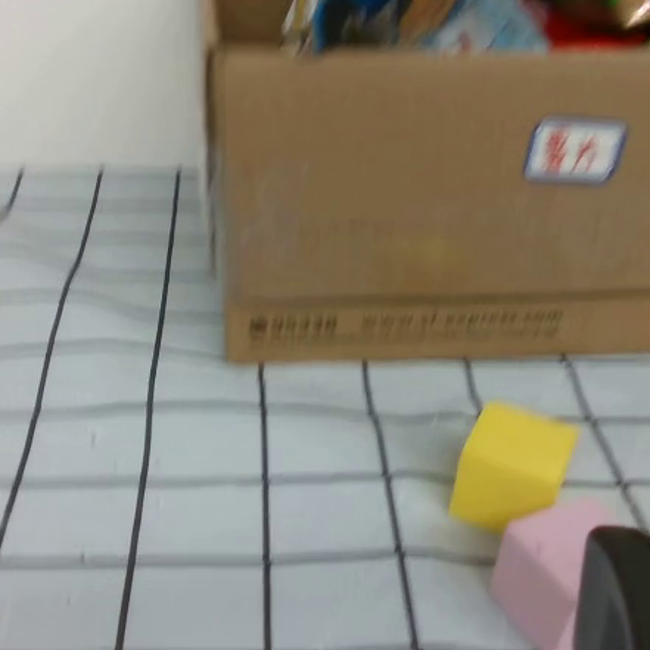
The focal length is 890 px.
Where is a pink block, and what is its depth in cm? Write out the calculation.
Location: (550, 566)
Endpoints: (523, 634), (572, 500)
Apparent span = √((572 − 523)² + (634 − 500)²) = 143 px
Actual span ≈ 4.8 cm
Distance = focal length × actual span / apparent span = 890 × 4.8 / 143 = 29.9 cm
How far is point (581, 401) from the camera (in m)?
0.402
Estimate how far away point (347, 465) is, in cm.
36.0
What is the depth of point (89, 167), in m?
0.569
